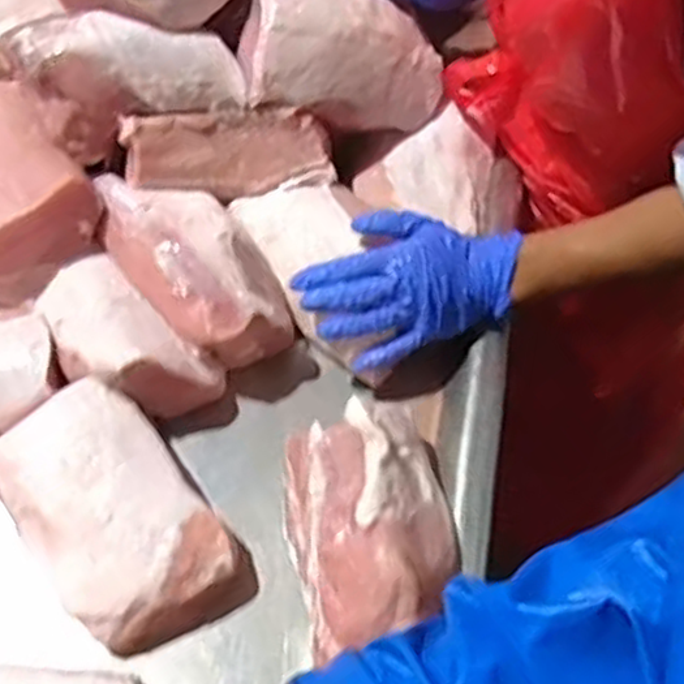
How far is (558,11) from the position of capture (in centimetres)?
59.8

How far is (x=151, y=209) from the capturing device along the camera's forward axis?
67.1 centimetres

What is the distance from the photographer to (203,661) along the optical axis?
57.7 cm

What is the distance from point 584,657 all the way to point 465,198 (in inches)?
18.55

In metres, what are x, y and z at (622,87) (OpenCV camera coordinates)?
(0.191, -0.173, 0.594)

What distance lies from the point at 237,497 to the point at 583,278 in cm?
30.3

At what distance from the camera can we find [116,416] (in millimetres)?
601

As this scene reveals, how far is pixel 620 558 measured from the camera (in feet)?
1.19

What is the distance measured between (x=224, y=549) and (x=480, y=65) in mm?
450

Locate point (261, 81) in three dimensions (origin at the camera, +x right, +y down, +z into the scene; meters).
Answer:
(-0.064, -0.208, 0.696)

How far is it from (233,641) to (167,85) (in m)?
0.42

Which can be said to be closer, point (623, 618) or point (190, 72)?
point (623, 618)

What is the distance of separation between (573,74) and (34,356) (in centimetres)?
43.8

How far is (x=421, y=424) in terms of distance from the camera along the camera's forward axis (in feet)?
2.23

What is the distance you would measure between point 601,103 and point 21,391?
463 mm

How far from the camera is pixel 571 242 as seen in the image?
0.65 m

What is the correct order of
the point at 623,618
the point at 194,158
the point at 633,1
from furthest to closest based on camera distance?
the point at 194,158 > the point at 633,1 > the point at 623,618

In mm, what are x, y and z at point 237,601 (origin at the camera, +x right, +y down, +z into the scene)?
(-72, 179, 601)

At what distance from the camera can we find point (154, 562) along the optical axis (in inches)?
21.96

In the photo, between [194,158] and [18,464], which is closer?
[18,464]

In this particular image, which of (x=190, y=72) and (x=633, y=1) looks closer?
(x=633, y=1)

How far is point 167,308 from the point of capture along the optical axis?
0.66 m

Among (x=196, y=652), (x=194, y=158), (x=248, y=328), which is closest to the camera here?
(x=196, y=652)
